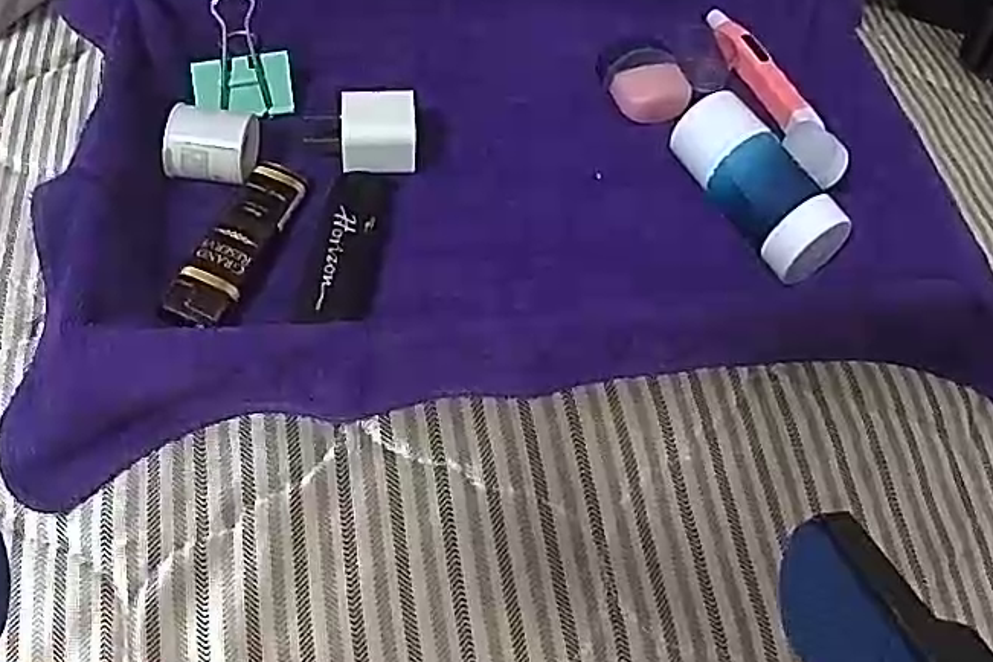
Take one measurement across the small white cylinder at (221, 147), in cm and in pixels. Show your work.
Physical span: about 3.7 cm
Edges: (162, 138), (257, 153)
Apparent span = sqrt((257 - 162)^2 + (153 - 138)^2) = 96 px
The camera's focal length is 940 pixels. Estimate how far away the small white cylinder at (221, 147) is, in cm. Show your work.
Depth = focal length * physical span / apparent span = 940 * 3.7 / 96 = 36.2 cm
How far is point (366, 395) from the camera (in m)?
0.303
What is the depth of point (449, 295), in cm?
33.6
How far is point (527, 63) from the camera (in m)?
0.411
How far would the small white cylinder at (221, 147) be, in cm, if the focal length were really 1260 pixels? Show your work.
Depth = focal length * physical span / apparent span = 1260 * 3.7 / 96 = 48.6 cm
